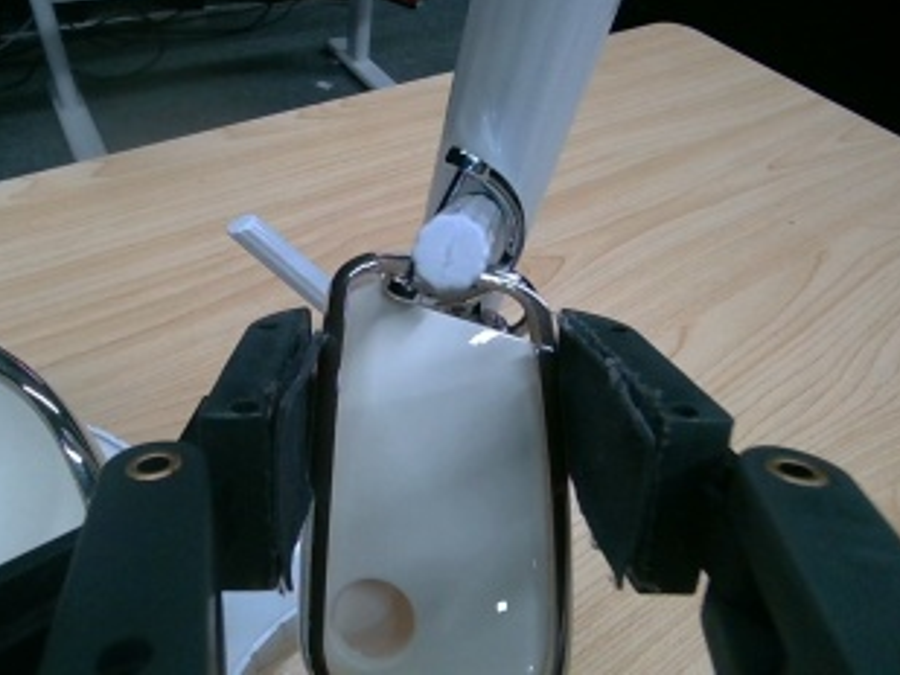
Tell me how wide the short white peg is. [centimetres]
1.3
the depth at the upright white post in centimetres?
7.3
